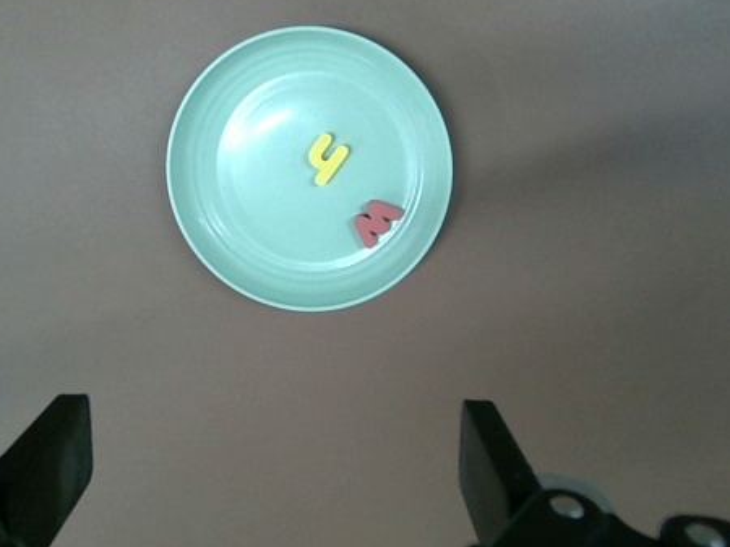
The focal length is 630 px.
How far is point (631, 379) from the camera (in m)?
0.468
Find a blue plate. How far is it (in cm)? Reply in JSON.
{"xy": [309, 150], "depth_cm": 45.1}
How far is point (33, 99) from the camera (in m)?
0.469
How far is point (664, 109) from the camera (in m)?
0.433
